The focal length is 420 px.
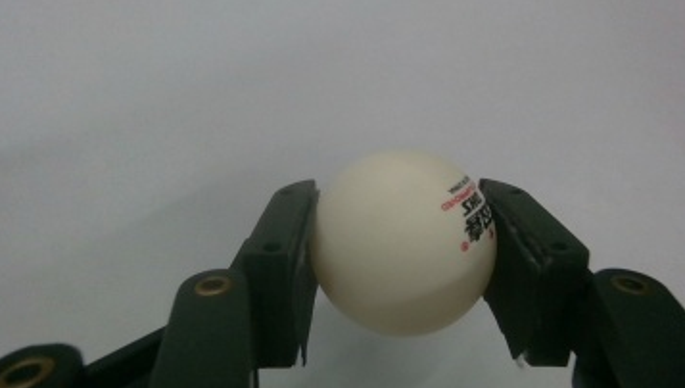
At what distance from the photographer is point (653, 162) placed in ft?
0.64

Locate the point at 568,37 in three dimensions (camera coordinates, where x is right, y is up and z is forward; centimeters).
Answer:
(12.9, 8.9, 23.0)

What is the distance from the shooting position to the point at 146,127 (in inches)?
6.48

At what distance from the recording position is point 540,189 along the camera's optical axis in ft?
0.58

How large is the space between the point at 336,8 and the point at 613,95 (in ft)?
0.50

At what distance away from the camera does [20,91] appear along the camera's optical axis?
16.4 centimetres

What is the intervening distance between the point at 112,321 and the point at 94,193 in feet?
0.15

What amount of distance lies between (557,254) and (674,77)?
24.2 centimetres

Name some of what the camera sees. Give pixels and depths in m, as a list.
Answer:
- white ball [398,241]: 0.068 m

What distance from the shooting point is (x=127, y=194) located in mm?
151

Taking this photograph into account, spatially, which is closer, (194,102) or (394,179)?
(394,179)

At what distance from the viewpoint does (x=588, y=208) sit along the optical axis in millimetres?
176

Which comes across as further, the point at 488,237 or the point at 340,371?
the point at 340,371

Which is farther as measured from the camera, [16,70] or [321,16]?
[321,16]

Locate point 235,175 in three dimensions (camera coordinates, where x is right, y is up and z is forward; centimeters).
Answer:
(-4.1, 0.7, 16.0)

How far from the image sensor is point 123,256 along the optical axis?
0.14m

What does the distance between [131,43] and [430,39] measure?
141mm

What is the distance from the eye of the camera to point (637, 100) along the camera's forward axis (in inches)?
8.41
